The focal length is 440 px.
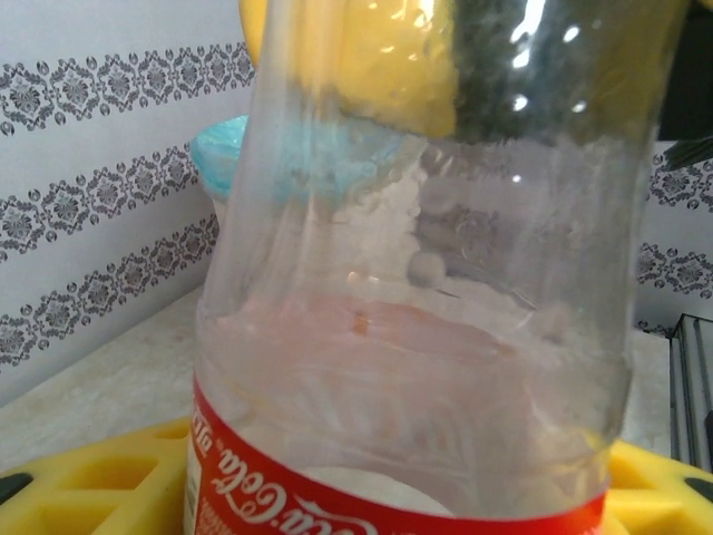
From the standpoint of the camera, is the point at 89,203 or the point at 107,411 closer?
the point at 107,411

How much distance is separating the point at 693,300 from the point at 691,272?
1.86 inches

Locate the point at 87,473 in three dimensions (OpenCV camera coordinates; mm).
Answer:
(-45, 35, 75)

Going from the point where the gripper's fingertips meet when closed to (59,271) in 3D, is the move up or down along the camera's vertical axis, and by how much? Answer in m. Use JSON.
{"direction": "up", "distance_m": 0.034}

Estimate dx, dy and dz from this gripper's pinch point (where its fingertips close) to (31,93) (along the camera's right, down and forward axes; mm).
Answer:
(-364, -238, 402)

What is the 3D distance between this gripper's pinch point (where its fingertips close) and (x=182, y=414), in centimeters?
49.7

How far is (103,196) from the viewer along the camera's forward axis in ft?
1.963

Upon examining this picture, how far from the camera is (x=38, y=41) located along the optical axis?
489mm

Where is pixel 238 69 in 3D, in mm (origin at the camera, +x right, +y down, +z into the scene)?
(-189, -346, 748)

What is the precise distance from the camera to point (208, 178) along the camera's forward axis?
0.425 metres

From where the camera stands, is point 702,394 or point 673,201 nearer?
point 702,394

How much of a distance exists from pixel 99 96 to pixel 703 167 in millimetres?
805

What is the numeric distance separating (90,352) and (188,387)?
187 mm

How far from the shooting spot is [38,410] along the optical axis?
0.531 meters

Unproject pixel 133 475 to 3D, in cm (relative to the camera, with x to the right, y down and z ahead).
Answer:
(-3.9, 3.7, 7.8)

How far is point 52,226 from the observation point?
55.1cm

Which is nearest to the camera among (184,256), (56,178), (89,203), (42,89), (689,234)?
(42,89)

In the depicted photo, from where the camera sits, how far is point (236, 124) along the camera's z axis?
55.3 centimetres

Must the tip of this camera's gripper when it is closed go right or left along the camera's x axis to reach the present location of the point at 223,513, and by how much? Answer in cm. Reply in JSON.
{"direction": "left", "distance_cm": 1.7}

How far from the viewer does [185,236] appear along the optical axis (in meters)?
0.739

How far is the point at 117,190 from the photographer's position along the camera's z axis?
0.614 metres

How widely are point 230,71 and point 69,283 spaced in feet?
1.377

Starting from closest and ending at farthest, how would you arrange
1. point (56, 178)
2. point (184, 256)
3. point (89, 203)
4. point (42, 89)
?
point (42, 89) → point (56, 178) → point (89, 203) → point (184, 256)

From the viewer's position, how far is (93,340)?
0.635m

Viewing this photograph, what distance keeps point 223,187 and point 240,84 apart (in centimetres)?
42.3

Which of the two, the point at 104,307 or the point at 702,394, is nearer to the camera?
the point at 702,394

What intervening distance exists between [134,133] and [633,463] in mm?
683
